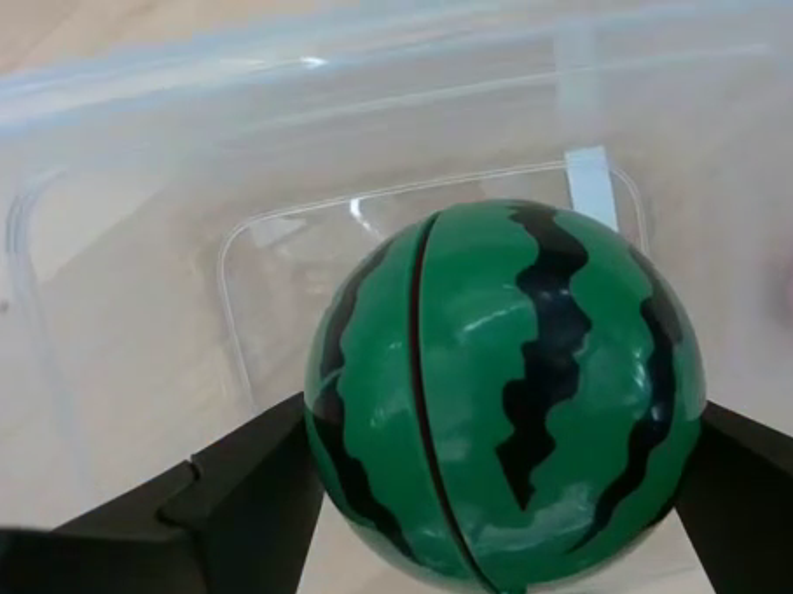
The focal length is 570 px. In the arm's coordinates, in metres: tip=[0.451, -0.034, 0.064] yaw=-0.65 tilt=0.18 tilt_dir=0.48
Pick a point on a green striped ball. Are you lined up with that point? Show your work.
Green striped ball: pixel (505, 402)
Spot straight below the gripper: (500, 419)
Offset right in the picture ≈ -0.005 m
Offset up in the picture ≈ 0.015 m
Picture right, in the arm's axes = (cos(yaw), sin(yaw)) = (cos(-0.65), sin(-0.65)) = (0.796, -0.605)
Picture up, in the arm's axes = (-sin(yaw), cos(yaw)) = (0.605, 0.796)
Move = offset right * picture right + offset up * picture up = -0.005 * (0.796, -0.605) + 0.015 * (0.605, 0.796) = (0.005, 0.015) m
Goal = tip + move = (0.451, -0.034) + (0.005, 0.015) = (0.456, -0.019) m
Distance to move = sqrt(0.005^2 + 0.015^2) = 0.016 m
Lined up (within 0.02 m)? 0.016 < 0.02, so yes
